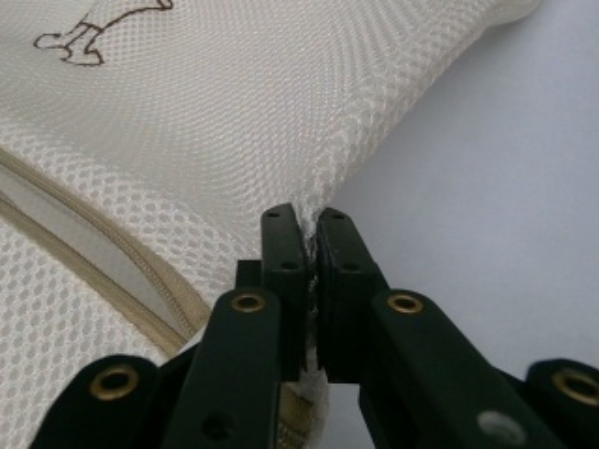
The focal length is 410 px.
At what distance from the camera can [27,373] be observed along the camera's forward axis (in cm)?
9.4

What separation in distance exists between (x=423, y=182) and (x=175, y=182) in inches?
3.91

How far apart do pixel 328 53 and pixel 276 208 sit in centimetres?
10.1

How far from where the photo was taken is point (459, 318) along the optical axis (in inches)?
5.60

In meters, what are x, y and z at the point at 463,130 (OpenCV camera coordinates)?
(0.072, -0.042, 0.184)

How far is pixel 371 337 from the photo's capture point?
0.069 m

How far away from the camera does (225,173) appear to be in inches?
5.88

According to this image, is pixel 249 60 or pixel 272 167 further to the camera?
pixel 249 60

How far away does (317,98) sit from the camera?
16.3 cm

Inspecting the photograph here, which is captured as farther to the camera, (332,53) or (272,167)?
(332,53)

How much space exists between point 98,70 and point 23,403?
15.8cm

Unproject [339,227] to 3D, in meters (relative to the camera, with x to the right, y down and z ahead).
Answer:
(0.009, 0.001, 0.091)

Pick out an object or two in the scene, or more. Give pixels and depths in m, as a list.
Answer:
- zipper (40, 201): 0.121 m

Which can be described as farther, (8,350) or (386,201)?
(386,201)

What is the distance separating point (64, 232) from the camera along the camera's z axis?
0.115 metres

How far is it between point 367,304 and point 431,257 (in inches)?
3.51

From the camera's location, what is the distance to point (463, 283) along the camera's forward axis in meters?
0.149

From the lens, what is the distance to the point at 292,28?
0.187m
